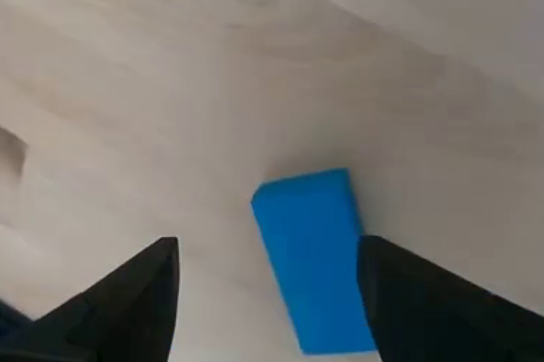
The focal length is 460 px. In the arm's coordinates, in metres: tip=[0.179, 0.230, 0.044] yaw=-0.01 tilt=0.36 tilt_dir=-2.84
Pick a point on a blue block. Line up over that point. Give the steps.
Blue block: pixel (314, 259)
Where the gripper would land: (292, 193)
Gap right in the image ~ 0.008 m
Gap up in the image ~ -0.020 m
Image right, in the arm's axes = (cos(yaw), sin(yaw)) = (cos(-0.01), sin(-0.01)) = (1.000, -0.010)
Image up, in the arm's axes = (-sin(yaw), cos(yaw)) = (0.010, 1.000)
Move = gap right * image right + gap up * image up = 0.008 * (1.000, -0.010) + (-0.020) * (0.010, 1.000) = (0.008, -0.020) m
Goal = tip + move = (0.179, 0.230) + (0.008, -0.020) = (0.187, 0.210) m
Length of the move = sqrt(0.008**2 + (-0.020)**2) = 0.022 m
Already lined up (within 0.02 m)? 0.022 >= 0.02, so no
